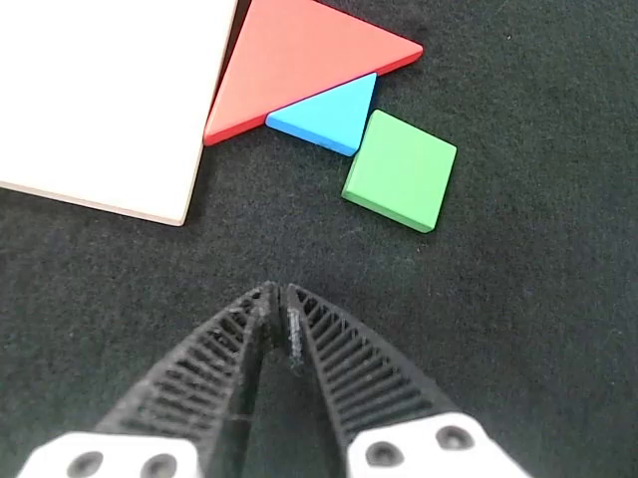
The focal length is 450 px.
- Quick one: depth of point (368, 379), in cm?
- 9.0 cm
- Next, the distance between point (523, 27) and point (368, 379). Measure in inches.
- 7.3 in
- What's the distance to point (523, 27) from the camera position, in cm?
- 20.4 cm
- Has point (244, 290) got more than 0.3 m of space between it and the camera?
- no
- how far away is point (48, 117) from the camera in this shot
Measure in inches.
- 5.6 in
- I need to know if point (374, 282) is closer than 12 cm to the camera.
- no
